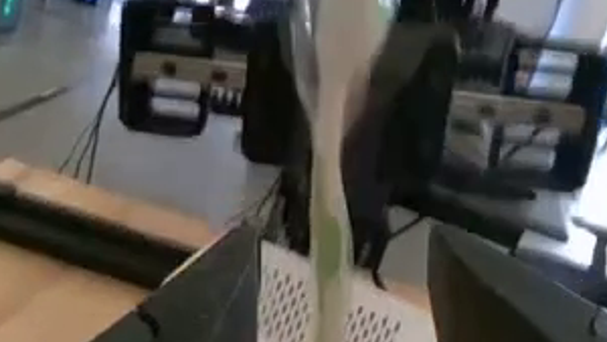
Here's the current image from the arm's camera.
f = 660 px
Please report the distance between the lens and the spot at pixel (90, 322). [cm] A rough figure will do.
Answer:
53 cm
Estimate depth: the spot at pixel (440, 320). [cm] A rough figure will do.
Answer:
10 cm
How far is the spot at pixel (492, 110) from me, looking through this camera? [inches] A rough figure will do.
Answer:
10 in
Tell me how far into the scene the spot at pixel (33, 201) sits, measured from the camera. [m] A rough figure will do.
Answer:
0.65 m
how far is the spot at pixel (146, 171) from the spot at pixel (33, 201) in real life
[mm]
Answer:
2506 mm
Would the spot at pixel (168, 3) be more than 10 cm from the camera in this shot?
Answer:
Yes
